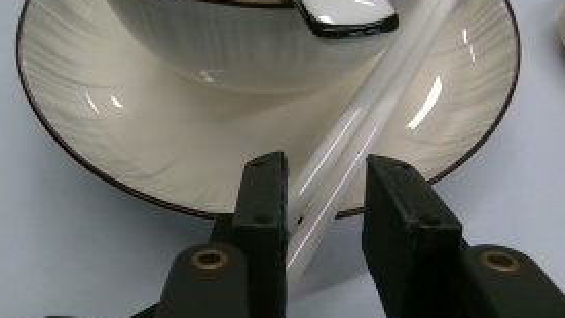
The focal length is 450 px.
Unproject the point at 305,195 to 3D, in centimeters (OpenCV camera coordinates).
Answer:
(0.6, 1.0, 11.9)

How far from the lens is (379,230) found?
90 millimetres

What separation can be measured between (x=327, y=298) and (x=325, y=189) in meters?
0.041

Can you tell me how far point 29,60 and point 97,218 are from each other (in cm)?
5.9

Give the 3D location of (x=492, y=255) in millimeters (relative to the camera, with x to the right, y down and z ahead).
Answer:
(34, 16, 72)

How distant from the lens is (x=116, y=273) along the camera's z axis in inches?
5.63

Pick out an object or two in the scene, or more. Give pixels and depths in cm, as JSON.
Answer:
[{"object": "chopsticks", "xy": [370, 113], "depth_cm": 13.7}]

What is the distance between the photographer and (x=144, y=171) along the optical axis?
0.483 ft

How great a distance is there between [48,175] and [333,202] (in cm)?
10.9

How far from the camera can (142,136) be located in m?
0.163

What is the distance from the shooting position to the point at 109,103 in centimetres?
17.0

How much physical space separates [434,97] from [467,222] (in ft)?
0.165

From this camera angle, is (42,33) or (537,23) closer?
(42,33)

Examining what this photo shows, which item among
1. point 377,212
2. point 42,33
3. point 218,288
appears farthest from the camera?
point 42,33

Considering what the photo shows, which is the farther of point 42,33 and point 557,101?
point 557,101

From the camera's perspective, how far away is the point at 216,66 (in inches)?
5.05

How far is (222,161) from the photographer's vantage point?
0.160m

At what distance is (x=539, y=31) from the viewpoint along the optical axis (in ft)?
0.696
